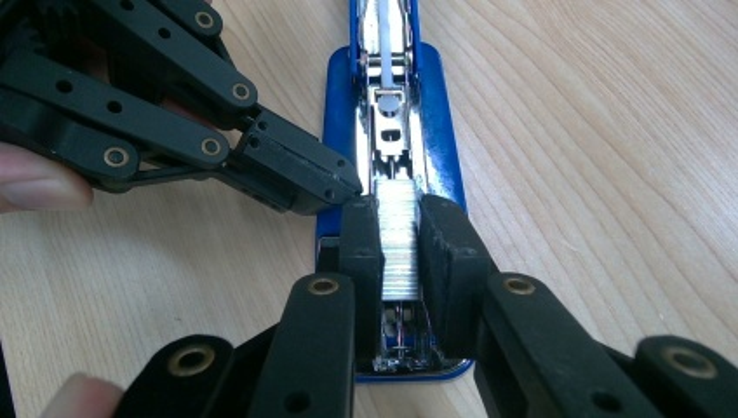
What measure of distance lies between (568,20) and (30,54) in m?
0.20

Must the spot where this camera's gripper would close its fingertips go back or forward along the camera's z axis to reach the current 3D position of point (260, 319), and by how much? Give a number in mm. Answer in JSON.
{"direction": "forward", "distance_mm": 28}

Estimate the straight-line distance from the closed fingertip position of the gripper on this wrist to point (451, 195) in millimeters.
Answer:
37

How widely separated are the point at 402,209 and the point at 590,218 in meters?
0.09

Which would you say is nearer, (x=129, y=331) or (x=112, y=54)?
(x=112, y=54)

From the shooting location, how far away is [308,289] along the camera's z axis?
6.9 cm

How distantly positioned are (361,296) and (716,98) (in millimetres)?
183

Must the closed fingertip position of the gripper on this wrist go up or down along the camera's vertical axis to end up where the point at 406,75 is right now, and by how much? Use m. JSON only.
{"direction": "up", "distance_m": 0.053}

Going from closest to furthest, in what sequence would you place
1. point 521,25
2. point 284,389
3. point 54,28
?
point 284,389 < point 54,28 < point 521,25

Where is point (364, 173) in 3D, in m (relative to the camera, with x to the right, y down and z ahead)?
(-0.001, -0.011, 0.118)

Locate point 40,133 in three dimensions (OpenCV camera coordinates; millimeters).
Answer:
(-70, -17, 81)

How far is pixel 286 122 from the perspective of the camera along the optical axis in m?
0.11

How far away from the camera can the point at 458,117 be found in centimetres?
16.1

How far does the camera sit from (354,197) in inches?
4.22

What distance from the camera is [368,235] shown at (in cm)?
8.2

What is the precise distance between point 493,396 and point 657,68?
17.2cm

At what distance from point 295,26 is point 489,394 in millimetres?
173

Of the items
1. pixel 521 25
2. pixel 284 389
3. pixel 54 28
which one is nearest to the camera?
pixel 284 389

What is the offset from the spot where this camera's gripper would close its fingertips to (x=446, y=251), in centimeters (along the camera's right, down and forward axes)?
(0.7, 0.0, -3.7)

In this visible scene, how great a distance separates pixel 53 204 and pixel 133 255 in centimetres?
6.2

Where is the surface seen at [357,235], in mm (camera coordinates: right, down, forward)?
(-2, 6, 82)

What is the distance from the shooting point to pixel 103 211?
15.5cm

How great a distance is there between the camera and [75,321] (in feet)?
0.47

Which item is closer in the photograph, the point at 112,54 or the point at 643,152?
the point at 112,54

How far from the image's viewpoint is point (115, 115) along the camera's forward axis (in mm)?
90

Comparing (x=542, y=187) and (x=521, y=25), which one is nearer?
(x=542, y=187)

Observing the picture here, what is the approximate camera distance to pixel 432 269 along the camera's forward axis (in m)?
0.08
